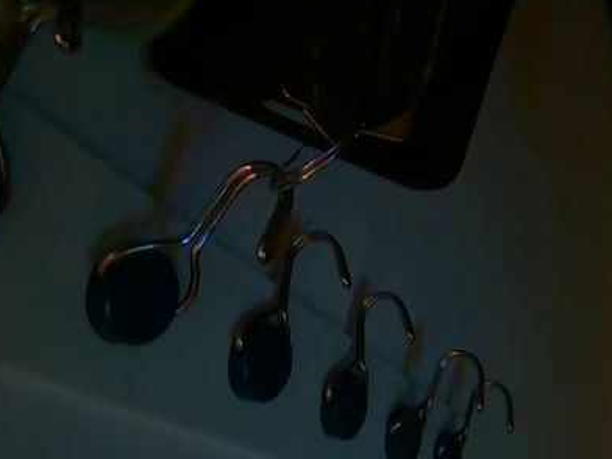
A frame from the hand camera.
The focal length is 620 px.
- Point (14, 356) — depth?
- It's roughly 133 mm from the lens.
- Which lies at a shorter distance from the camera: point (331, 314) or point (74, 380)?
- The closer one is point (74, 380).
- Roughly how far is point (47, 152) from point (160, 264) in the actual scene?
- Just about 41 mm.
- Is point (47, 152) less than 170 mm out from the lens?
- yes
- Depth estimate for point (88, 177), please.
- Close to 140 mm.
- If you stretched a string from point (150, 160) straight to point (14, 356), how long would it be?
- approx 54 mm
- How far off is point (150, 160) from whoever took this picture?
- 153 mm from the camera.
- Say the depth of point (160, 264).
- Its depth is about 158 mm.
